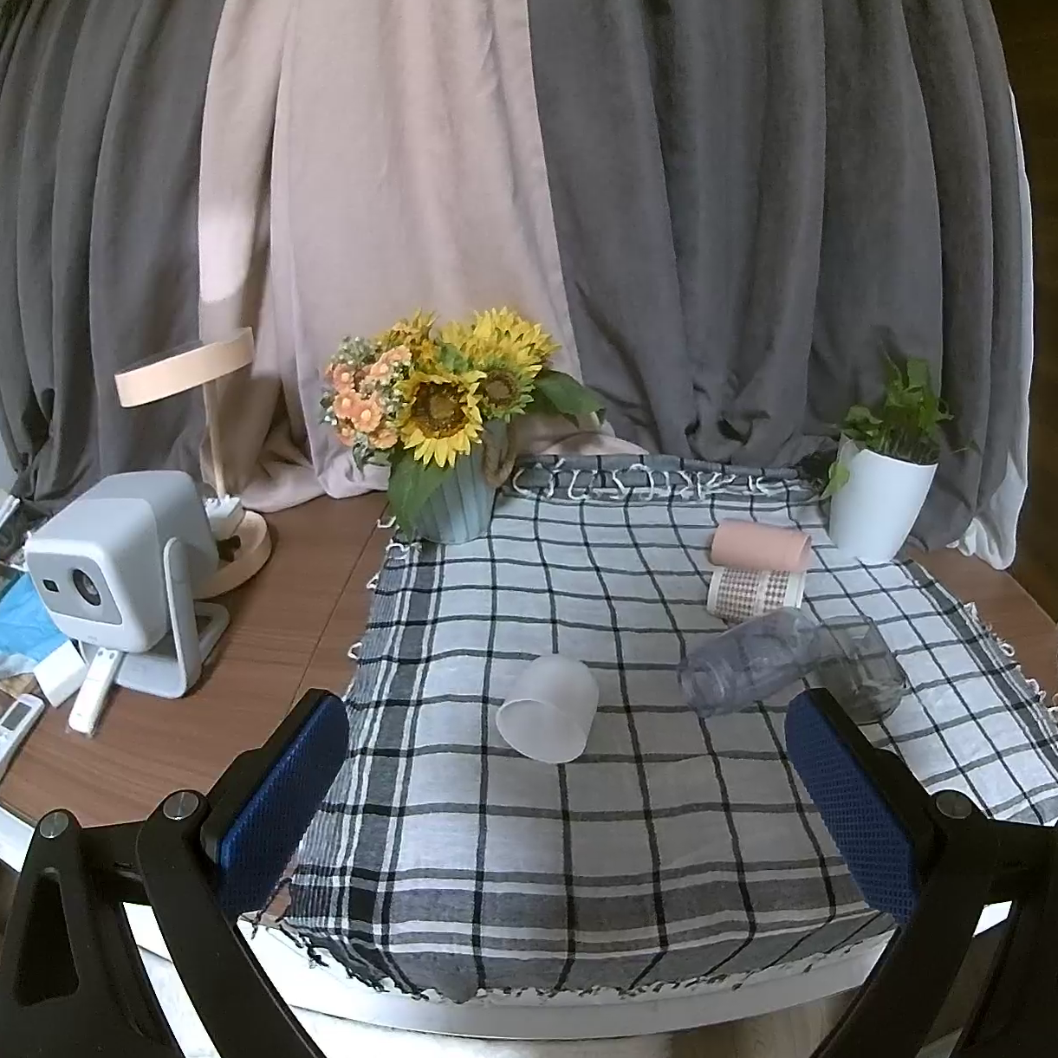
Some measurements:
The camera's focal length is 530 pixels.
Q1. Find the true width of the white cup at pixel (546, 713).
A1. In reality, the white cup at pixel (546, 713) is 6.3 cm wide.

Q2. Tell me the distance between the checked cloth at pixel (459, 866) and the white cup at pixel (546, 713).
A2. A straight line from the checked cloth at pixel (459, 866) to the white cup at pixel (546, 713) would be 12.5 cm long.

